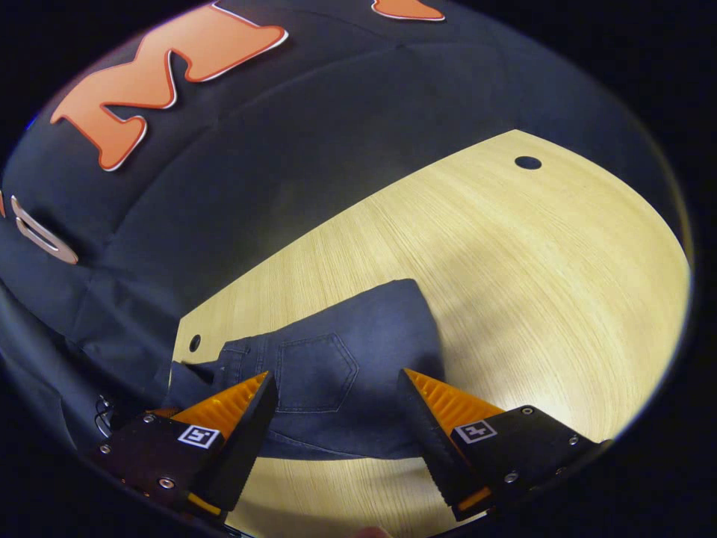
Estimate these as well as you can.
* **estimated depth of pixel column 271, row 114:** 27.9 cm
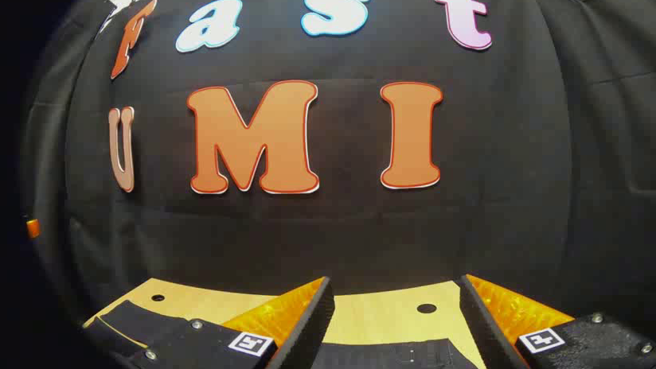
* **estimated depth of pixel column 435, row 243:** 68.1 cm
